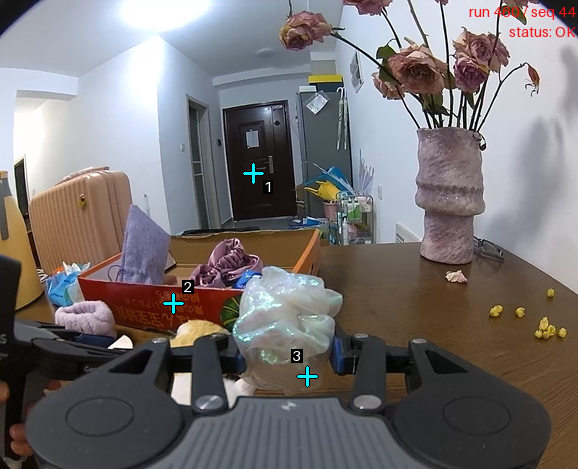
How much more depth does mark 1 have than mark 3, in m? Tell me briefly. Seen from the camera, mark 1 lies further off than mark 3 by about 4.449 m.
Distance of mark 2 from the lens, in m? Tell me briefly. The distance between the lens and mark 2 is 0.266 m.
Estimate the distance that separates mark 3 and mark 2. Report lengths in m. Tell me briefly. Going straight from mark 3 to mark 2 covers 0.211 m.
